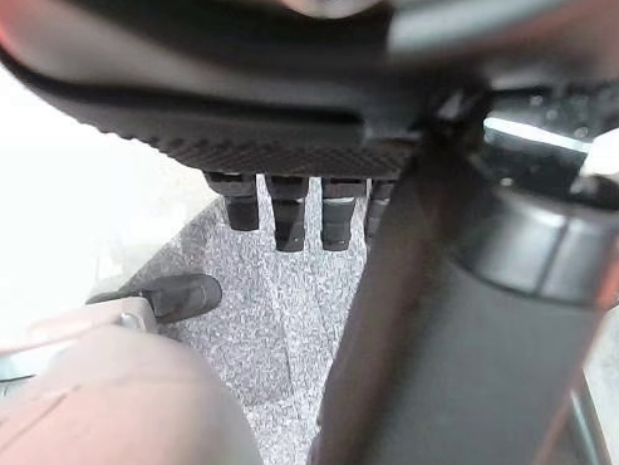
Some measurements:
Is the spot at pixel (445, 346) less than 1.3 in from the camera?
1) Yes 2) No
2
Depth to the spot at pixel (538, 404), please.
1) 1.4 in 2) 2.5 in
2
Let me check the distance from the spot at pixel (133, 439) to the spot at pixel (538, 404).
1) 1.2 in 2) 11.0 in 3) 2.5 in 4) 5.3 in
4
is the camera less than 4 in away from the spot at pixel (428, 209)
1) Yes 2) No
1
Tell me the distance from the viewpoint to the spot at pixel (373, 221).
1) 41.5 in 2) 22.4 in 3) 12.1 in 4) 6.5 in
4
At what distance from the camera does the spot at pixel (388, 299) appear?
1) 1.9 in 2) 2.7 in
2
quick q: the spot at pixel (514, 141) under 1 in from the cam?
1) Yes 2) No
2
